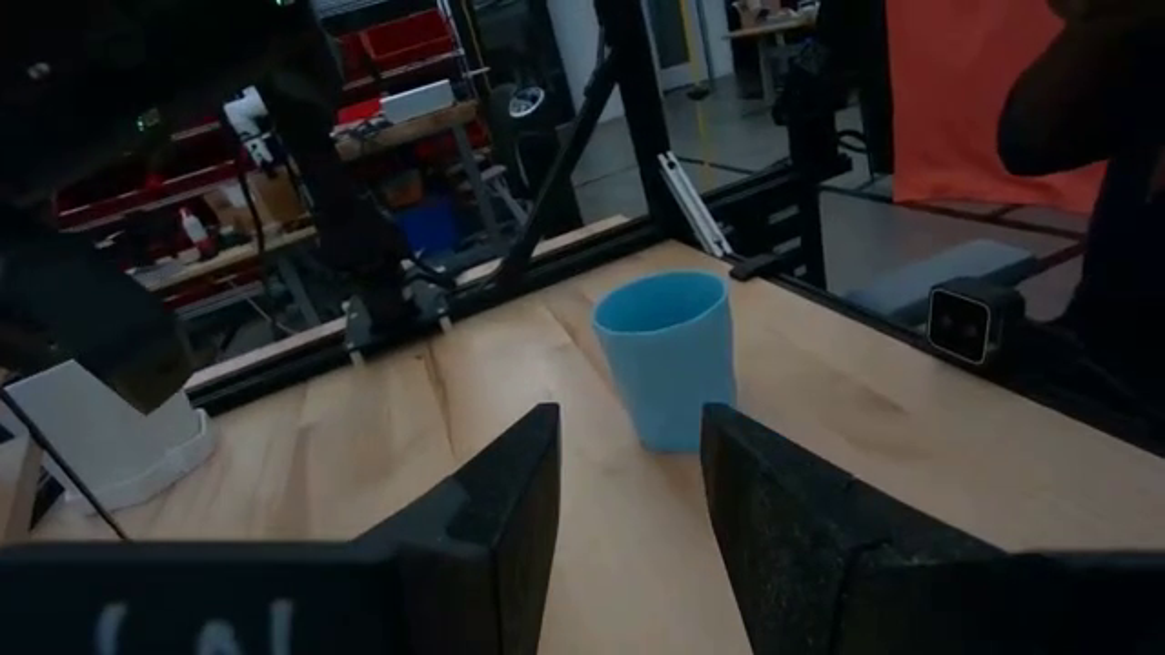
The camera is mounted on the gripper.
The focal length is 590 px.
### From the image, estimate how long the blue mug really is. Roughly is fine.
0.12 m

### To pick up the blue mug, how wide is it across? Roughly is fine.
0.08 m

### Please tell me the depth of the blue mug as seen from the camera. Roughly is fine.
0.34 m

